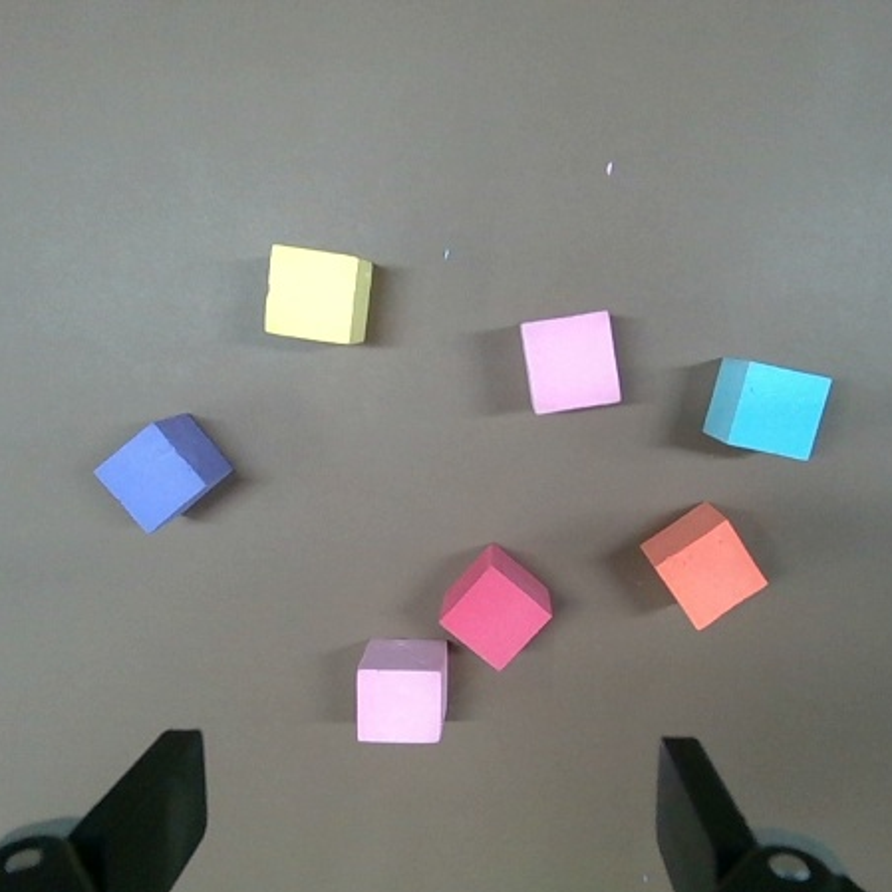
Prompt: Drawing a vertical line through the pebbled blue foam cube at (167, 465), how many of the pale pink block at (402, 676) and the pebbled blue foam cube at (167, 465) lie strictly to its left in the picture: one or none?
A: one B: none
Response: B

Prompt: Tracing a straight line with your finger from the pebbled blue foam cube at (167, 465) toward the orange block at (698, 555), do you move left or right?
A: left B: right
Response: B

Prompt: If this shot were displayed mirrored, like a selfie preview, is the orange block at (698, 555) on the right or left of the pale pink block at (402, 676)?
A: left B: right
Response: A

